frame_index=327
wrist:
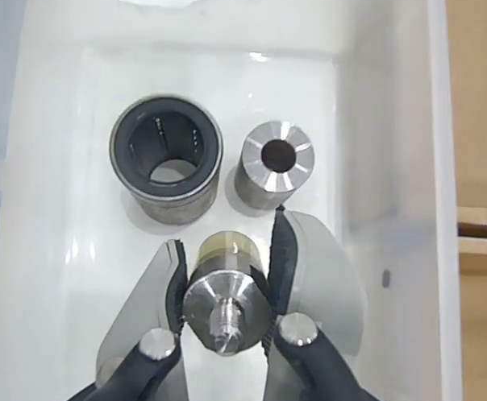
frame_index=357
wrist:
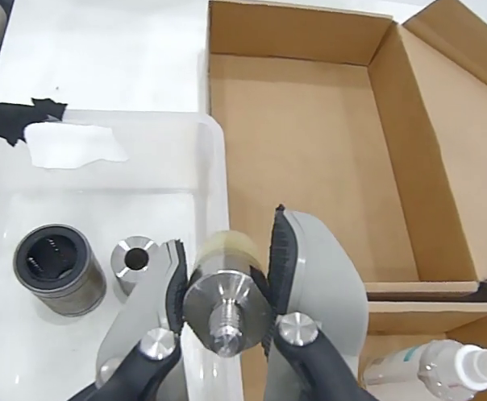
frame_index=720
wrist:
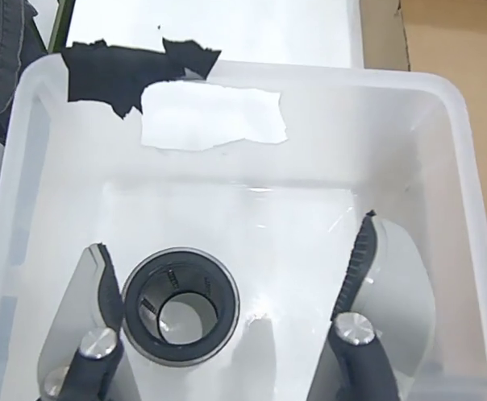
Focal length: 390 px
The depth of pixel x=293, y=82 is 17.9 centimeters.
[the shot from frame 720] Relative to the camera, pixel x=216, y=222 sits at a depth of 25.1 centimeters.
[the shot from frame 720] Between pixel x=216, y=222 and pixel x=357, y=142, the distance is 9.9 centimeters.
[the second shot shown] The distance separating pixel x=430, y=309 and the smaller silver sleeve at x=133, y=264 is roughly 22.9 centimeters.
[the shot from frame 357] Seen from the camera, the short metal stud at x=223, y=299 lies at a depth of 10.6 centimeters.
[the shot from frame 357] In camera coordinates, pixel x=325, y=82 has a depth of 47.8 centimeters.
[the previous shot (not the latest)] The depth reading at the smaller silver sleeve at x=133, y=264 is 29.5 centimeters.
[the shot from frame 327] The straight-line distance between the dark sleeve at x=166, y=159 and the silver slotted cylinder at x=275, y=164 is 7.5 centimeters.
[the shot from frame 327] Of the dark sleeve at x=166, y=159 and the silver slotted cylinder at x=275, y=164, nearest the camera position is the silver slotted cylinder.
